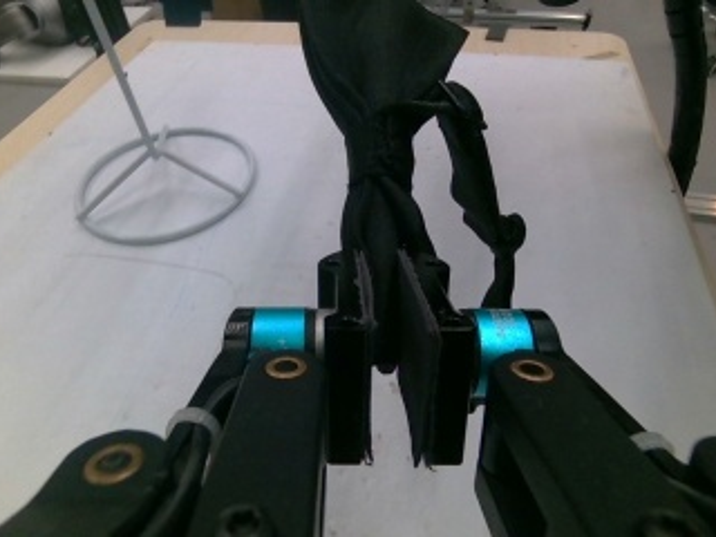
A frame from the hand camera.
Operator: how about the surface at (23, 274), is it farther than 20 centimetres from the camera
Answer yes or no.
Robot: Yes
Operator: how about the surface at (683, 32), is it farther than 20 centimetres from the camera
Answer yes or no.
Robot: Yes
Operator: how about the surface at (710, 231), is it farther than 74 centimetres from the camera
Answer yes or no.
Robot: Yes
